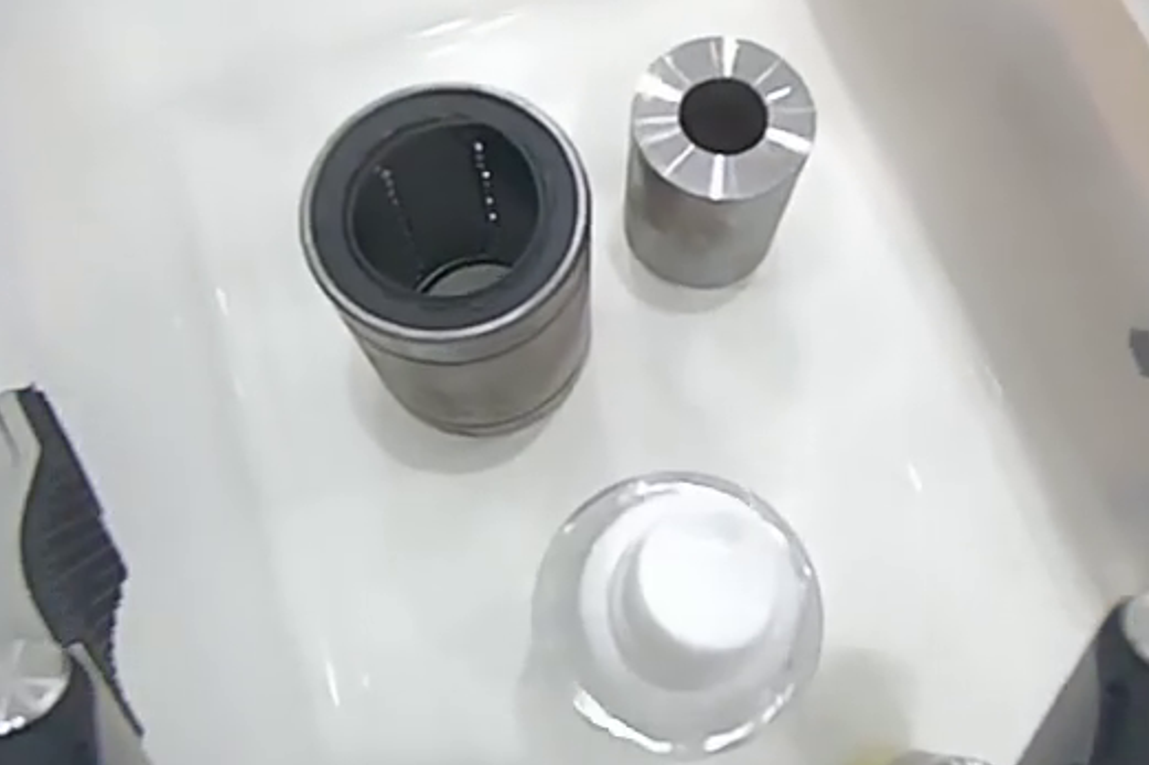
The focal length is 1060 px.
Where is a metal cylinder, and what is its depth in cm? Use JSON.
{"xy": [724, 120], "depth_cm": 21.9}
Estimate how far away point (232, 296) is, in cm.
25.3
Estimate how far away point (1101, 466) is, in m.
0.223
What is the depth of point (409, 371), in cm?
19.8
